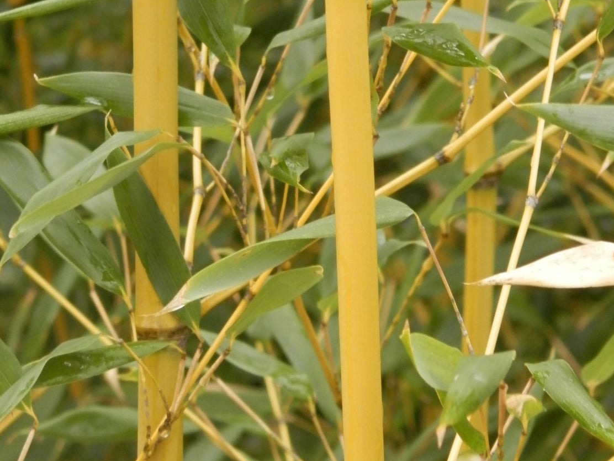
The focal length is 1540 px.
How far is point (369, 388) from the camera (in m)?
0.712
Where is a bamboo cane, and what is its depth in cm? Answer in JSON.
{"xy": [475, 159], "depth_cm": 102.8}
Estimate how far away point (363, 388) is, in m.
0.710
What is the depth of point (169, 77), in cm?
78.0
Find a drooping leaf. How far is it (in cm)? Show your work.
Position in the image: (272, 253)
Endpoints: (164, 308), (401, 203)
Size in the image = √((401 - 164)² + (308 - 203)²) = 259 px
True size ≈ 12.5 cm
Distance = focal length · true size / size in the image = 1540 · 12.5 / 259 = 74.3 cm
